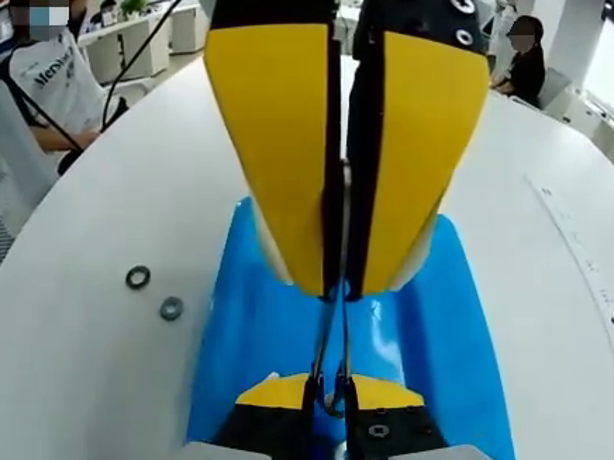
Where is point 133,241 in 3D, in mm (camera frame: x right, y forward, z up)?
(-132, 198, -7)

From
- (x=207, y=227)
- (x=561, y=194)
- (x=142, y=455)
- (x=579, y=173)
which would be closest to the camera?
(x=142, y=455)

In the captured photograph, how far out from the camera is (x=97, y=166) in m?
0.263

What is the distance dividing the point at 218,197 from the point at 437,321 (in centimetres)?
18.7

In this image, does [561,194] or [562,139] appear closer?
[561,194]

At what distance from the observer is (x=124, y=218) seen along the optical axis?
21.3 cm

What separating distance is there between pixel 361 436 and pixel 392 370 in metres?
0.092

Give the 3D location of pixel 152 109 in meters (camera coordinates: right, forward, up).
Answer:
(-0.224, 0.362, 0.174)

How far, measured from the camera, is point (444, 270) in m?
0.153

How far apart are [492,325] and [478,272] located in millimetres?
47

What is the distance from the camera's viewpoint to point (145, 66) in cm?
259.0

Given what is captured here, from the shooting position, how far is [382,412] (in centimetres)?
7.2

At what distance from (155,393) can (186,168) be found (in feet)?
0.660

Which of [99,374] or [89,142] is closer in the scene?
[99,374]

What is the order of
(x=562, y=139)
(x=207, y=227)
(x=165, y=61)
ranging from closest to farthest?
(x=207, y=227) → (x=562, y=139) → (x=165, y=61)

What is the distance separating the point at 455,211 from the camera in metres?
0.251

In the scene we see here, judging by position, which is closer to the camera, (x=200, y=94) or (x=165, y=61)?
(x=200, y=94)

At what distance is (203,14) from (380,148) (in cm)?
449.9

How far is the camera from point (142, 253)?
0.191 m

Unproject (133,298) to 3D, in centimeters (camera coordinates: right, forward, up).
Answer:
(-11.4, 16.6, -4.3)

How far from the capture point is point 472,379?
4.21 inches

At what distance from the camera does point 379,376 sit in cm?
14.4

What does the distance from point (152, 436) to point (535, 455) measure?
0.223 metres
